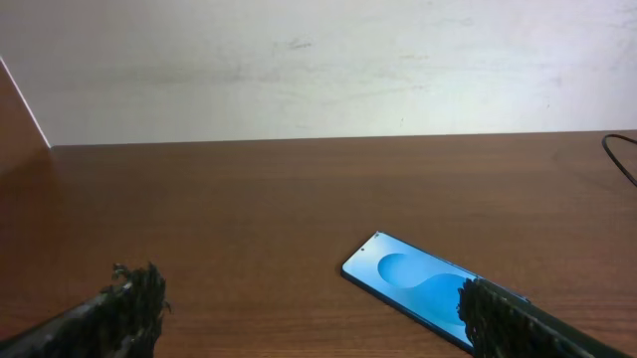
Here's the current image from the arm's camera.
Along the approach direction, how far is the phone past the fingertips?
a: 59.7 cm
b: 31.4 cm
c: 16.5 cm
c
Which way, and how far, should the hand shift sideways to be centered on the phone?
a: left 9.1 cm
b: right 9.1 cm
b
